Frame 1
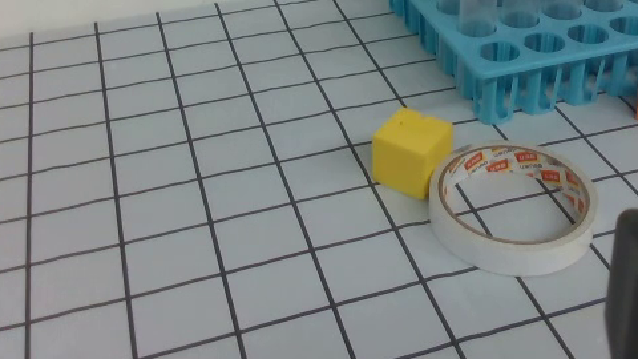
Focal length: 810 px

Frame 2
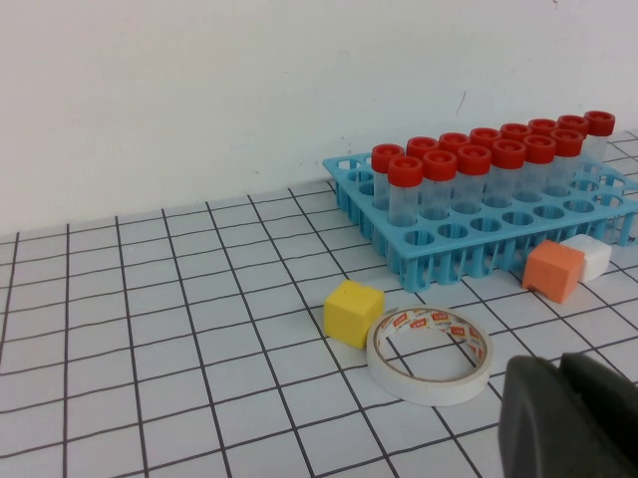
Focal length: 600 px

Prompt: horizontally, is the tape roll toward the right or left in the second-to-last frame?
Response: right

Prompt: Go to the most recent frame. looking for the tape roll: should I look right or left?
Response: right

